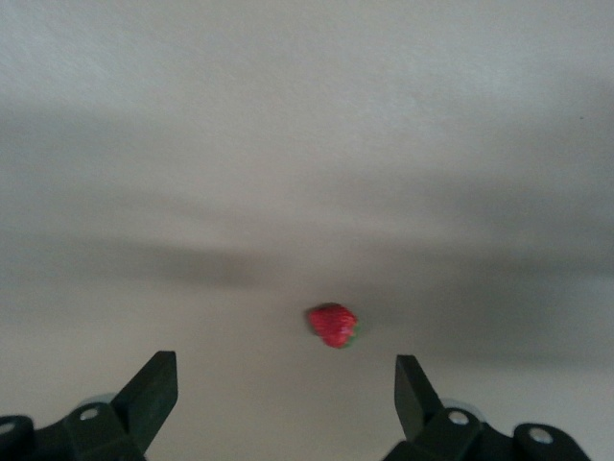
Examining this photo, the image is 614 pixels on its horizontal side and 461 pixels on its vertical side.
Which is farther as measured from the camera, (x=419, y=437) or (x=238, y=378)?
(x=238, y=378)

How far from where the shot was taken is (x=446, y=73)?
0.845 ft

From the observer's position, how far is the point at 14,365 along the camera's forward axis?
278mm

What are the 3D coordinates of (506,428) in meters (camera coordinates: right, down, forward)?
(0.192, 0.190, 0.360)

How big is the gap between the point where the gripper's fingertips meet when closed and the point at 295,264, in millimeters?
126

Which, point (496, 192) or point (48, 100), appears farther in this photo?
point (496, 192)

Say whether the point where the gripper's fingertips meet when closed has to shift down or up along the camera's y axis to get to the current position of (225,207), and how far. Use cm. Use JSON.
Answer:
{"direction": "up", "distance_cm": 8.1}

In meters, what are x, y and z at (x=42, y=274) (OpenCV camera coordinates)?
(-0.189, 0.028, 0.261)

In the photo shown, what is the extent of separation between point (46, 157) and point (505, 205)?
0.331m

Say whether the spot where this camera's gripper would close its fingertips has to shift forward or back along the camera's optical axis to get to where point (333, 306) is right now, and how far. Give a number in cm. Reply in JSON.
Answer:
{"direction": "forward", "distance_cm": 13.0}

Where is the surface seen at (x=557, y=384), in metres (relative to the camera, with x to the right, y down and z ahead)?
(0.237, 0.144, 0.353)

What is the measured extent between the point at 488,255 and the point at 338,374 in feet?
0.524

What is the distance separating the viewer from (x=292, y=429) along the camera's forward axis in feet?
1.072

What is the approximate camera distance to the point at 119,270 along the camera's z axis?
268mm

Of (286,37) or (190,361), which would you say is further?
(190,361)

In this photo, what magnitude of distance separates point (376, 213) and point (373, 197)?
13 mm

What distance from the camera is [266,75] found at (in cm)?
24.3

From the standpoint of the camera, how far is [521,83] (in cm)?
26.6

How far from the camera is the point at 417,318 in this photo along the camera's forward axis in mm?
311

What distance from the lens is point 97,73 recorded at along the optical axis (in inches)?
9.08

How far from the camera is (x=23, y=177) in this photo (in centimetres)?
24.2

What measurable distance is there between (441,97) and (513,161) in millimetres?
78

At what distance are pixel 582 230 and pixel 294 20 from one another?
28.1cm

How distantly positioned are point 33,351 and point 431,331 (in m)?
0.314

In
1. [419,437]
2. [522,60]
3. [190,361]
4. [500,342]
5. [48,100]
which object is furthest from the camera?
[500,342]

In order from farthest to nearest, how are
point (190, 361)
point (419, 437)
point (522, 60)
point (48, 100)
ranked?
point (190, 361), point (522, 60), point (48, 100), point (419, 437)

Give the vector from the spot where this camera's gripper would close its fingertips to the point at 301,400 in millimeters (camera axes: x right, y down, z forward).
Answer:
(3, 80, 155)
